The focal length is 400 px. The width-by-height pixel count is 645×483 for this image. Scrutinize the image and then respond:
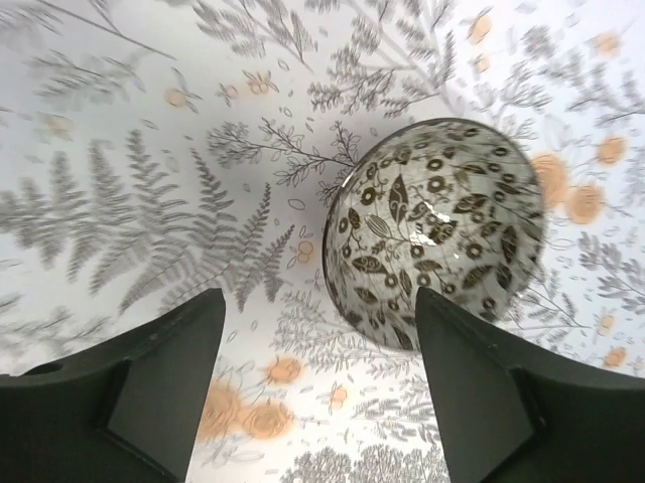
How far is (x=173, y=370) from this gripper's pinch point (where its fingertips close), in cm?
6.3

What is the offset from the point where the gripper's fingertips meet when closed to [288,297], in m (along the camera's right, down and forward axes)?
(-0.019, 0.012, 0.093)

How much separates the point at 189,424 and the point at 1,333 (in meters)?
0.168

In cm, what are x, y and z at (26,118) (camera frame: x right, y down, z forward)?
(-14.1, -6.1, 18.6)

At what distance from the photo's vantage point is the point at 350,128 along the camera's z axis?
0.727 feet

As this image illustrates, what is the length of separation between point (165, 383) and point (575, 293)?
302 mm

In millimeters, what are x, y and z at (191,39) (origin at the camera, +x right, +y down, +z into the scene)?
(-64, -101, 192)

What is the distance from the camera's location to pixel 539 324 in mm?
294

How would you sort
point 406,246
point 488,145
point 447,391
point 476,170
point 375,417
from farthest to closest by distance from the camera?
point 375,417, point 406,246, point 476,170, point 488,145, point 447,391

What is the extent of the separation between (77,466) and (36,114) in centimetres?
18.4

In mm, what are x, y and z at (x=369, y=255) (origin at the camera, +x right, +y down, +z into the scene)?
(27, 5, 232)

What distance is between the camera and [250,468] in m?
0.272

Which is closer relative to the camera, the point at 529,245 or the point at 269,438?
the point at 529,245

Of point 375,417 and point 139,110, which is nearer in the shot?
point 139,110

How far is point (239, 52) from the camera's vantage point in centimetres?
19.8

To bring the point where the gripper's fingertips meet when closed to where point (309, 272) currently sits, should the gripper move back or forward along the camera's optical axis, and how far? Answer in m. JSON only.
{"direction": "forward", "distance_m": 0.091}

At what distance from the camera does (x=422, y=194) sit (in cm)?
23.1

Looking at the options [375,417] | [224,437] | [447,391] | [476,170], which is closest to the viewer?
[447,391]

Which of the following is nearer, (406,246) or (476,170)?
(476,170)

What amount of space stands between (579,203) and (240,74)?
23.8 cm

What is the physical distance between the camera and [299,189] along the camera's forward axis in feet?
0.738

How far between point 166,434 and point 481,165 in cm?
18.6

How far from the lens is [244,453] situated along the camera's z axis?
0.267 meters

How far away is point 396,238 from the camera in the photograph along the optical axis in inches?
9.33

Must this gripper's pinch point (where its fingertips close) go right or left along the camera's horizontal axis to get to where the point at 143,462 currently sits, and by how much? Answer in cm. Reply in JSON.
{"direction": "left", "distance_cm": 3.7}

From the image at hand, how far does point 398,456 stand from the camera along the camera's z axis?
0.982ft

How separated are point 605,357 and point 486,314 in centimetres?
18.7
